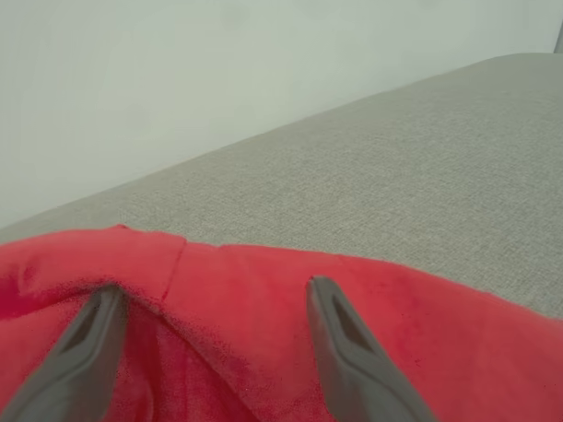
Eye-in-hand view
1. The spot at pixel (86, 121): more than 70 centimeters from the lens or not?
No.
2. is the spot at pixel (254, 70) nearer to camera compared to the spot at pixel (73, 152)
No.
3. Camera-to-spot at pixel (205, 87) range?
Roughly 47.0 centimeters.
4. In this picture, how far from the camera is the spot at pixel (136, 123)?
Roughly 43.2 centimeters.
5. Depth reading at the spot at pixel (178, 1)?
Roughly 41.8 centimeters.
